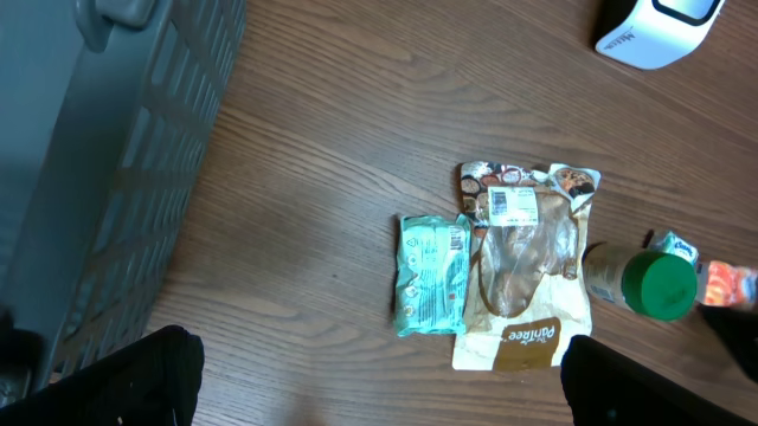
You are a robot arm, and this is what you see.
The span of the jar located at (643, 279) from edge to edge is two inches.
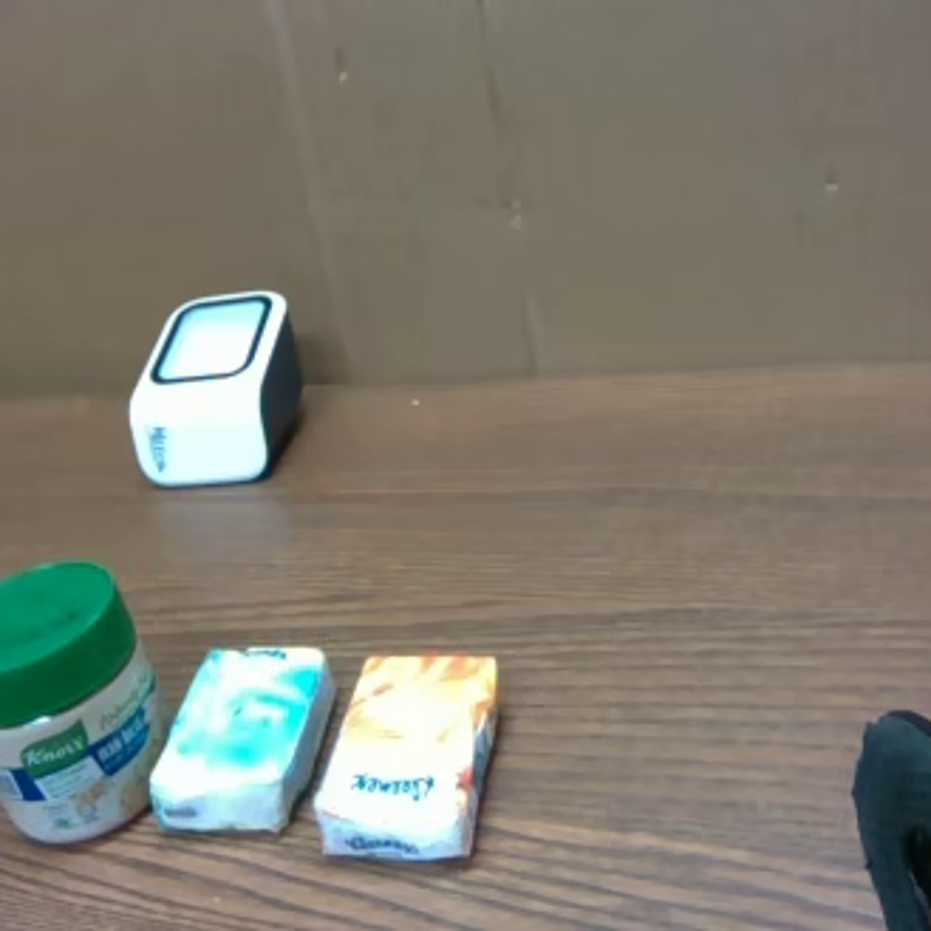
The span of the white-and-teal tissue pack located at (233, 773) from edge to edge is two inches.
